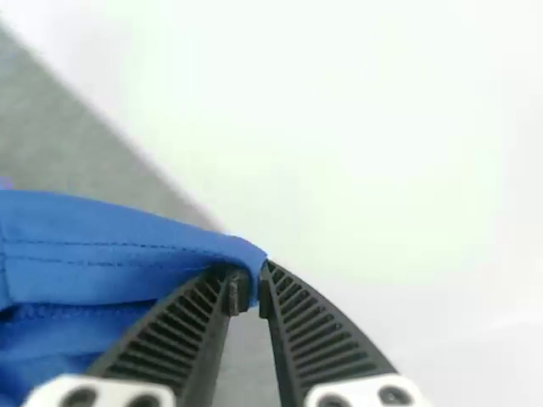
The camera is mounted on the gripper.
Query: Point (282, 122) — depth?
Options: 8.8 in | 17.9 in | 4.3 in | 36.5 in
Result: 17.9 in
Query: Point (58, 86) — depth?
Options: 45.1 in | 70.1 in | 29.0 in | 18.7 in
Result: 18.7 in
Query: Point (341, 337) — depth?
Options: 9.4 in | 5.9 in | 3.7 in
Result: 3.7 in
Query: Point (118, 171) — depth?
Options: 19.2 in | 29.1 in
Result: 19.2 in
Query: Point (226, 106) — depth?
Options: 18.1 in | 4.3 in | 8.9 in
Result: 18.1 in
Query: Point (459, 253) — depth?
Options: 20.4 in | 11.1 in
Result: 20.4 in
